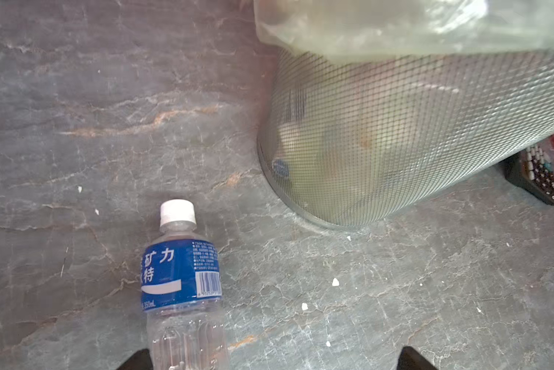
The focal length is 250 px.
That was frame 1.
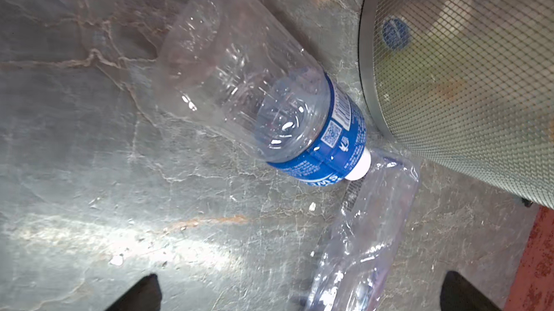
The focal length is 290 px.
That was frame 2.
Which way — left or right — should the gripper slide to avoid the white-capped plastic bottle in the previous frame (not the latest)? Right.
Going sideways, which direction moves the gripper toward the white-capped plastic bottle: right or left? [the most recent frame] Right.
